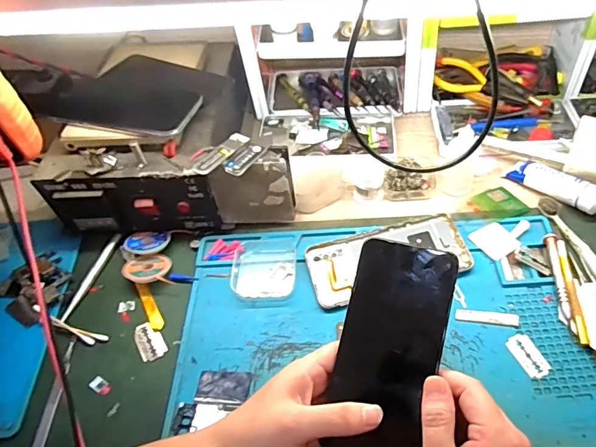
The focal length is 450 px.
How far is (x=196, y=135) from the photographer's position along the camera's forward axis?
1.631 feet

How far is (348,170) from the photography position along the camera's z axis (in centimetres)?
52.1

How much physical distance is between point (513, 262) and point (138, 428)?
38.0cm

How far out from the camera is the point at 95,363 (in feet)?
1.392

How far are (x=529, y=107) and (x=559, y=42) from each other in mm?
123

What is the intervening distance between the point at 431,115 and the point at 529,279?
0.288 m

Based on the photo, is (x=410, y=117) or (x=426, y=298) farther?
(x=410, y=117)

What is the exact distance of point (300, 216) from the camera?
1.709 feet

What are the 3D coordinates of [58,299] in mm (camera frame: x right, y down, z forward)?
(-230, 78, 469)

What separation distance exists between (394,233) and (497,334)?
0.149 m

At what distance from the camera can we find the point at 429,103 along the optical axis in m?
0.620

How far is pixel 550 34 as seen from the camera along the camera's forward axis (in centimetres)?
63.0

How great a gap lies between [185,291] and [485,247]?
31.1 cm

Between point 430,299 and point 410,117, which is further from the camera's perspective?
point 410,117

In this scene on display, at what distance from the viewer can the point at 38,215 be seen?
54.3 centimetres

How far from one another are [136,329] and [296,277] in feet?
0.522

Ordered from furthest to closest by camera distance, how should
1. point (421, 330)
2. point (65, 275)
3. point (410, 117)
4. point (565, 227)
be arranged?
point (410, 117)
point (65, 275)
point (565, 227)
point (421, 330)

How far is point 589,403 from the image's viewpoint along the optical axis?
0.325 metres

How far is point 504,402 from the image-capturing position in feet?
1.111

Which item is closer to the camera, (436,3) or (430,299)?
(430,299)

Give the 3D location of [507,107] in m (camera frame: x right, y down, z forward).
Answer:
(0.281, -0.152, 0.586)

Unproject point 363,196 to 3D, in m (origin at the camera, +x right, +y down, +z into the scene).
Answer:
(0.079, -0.029, 0.520)

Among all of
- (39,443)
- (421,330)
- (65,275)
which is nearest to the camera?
(421,330)
